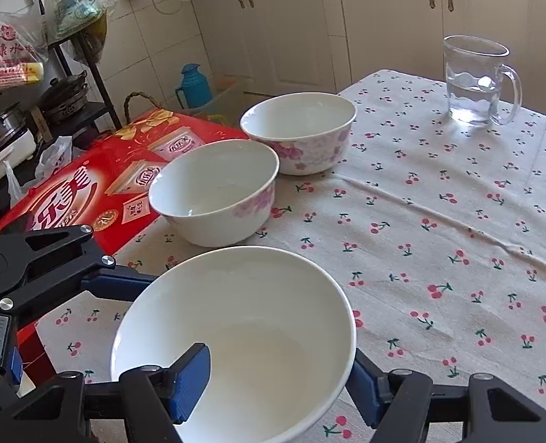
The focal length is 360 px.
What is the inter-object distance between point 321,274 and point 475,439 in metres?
0.105

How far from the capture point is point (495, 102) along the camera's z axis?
36.3 cm

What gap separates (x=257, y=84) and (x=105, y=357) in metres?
1.705

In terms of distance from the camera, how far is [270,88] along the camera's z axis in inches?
67.41

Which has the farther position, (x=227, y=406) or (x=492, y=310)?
(x=492, y=310)

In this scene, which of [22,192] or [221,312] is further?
[22,192]

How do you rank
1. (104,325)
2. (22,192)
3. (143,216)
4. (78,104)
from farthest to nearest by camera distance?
(78,104)
(22,192)
(143,216)
(104,325)

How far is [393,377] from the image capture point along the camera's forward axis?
0.096 meters

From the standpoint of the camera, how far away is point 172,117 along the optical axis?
619 millimetres

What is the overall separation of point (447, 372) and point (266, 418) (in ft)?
0.390

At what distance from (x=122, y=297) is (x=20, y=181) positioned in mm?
1119

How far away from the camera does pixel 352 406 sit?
186mm

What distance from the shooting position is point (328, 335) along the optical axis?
5.69 inches

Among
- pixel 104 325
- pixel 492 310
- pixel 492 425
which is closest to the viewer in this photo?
pixel 492 425

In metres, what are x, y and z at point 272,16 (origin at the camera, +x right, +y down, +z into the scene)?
(-0.003, -0.882, 1.401)

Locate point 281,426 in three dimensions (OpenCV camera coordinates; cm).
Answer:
(0.3, 8.4, 13.4)

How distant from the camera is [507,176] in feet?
1.028

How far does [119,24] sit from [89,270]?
1676 mm

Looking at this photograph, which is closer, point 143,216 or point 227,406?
point 227,406

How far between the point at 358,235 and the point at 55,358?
26.7cm

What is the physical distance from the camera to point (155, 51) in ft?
5.260

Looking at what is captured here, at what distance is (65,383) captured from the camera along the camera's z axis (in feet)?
0.262

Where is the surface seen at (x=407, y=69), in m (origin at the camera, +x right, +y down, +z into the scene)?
(0.469, -0.552, 1.168)
